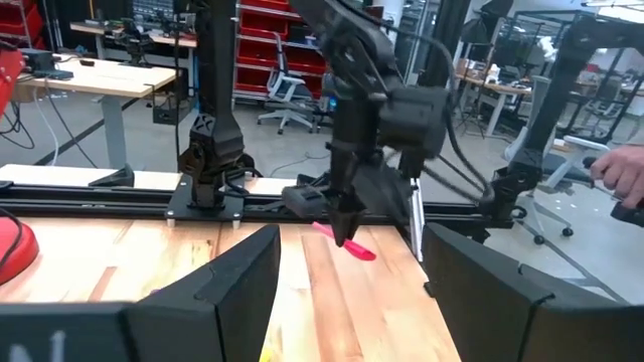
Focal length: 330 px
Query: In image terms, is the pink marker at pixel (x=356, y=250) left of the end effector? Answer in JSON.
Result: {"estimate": false}
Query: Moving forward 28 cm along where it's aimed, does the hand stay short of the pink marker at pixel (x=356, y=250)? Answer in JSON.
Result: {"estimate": true}
